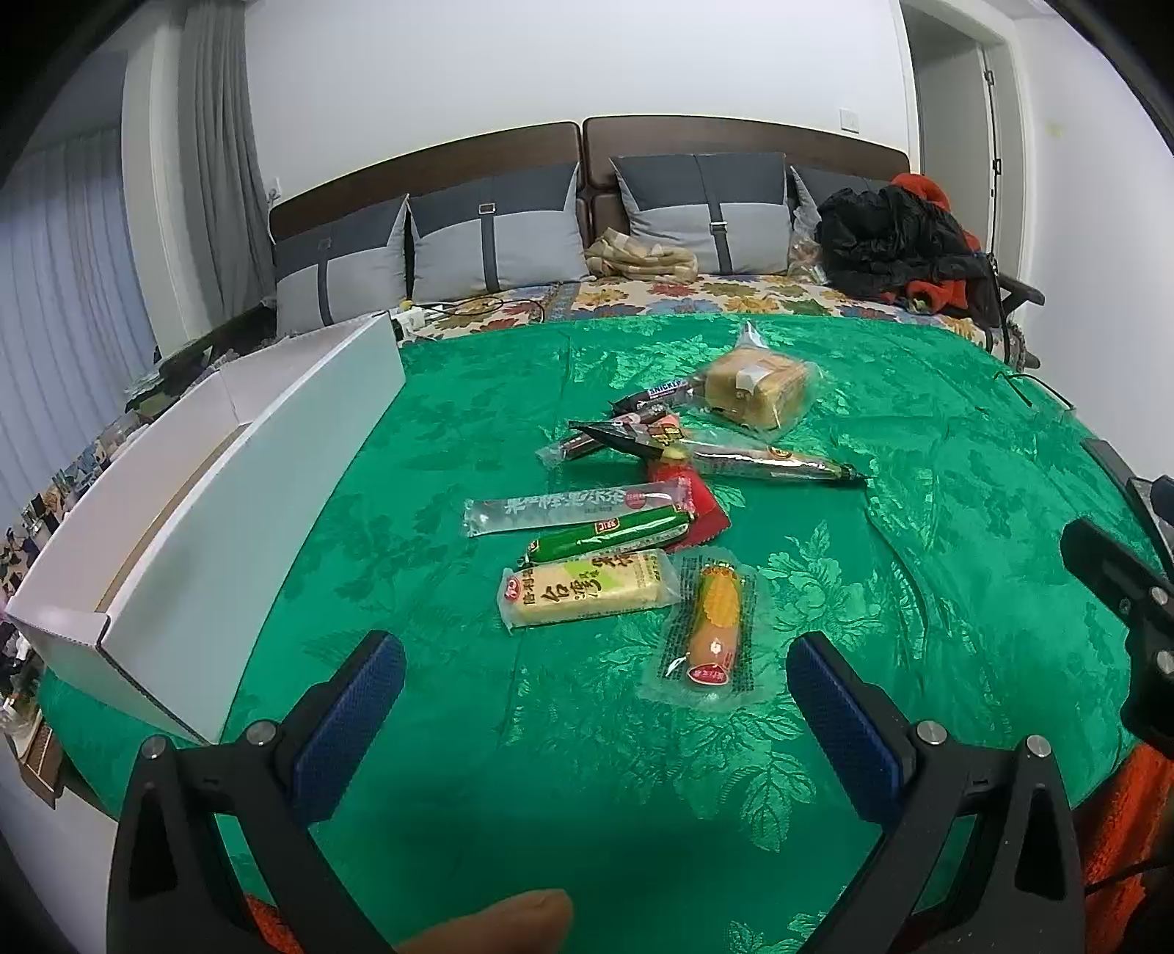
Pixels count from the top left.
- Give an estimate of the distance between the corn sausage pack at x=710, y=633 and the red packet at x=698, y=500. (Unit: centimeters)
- 10.2cm
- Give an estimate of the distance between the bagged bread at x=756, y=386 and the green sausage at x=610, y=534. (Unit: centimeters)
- 18.0cm
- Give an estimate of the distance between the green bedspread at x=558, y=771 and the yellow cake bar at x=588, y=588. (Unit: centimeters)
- 9.5cm
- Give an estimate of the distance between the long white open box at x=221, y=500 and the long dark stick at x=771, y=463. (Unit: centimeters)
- 36.5cm
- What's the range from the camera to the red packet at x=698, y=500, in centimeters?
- 28.1cm
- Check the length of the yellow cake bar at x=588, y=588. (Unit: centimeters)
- 9.8cm
